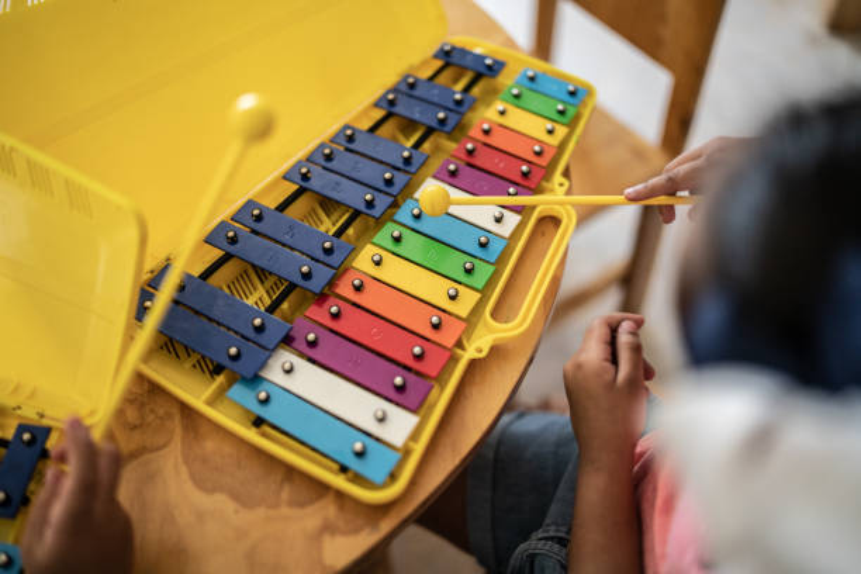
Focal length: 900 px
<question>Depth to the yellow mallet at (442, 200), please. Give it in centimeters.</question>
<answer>65.2</answer>
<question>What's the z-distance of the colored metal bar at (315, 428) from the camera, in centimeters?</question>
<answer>57.3</answer>
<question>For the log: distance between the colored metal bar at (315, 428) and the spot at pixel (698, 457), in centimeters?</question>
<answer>25.7</answer>
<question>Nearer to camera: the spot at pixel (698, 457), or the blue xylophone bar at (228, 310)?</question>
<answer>spot at pixel (698, 457)</answer>
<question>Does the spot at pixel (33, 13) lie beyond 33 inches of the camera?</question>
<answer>No.</answer>
